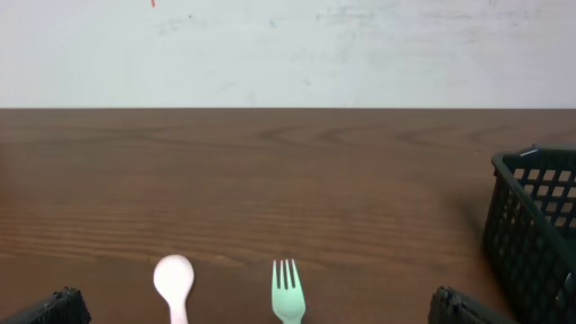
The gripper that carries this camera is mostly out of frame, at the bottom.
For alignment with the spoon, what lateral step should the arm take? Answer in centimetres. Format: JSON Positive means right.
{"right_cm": -6.9}
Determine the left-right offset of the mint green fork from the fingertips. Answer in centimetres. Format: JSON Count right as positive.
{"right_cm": 2.7}
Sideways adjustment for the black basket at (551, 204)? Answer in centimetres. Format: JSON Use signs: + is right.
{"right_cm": 26.7}
